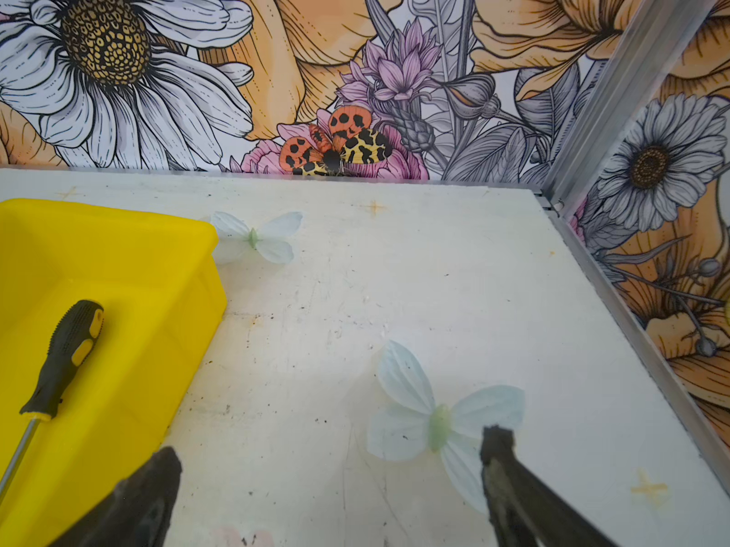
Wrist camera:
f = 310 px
- Which one is deeper in the image, the spot at (615,243) or the spot at (639,360)?
- the spot at (615,243)
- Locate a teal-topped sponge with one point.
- not in this picture
- Where in the image do you see a bright yellow rectangular plastic bin, and how far from the camera (in centimetres)?
- (194,303), 19.6 cm
- Which is closer: the spot at (13,102), the slim black-and-yellow-handled screwdriver?
- the slim black-and-yellow-handled screwdriver
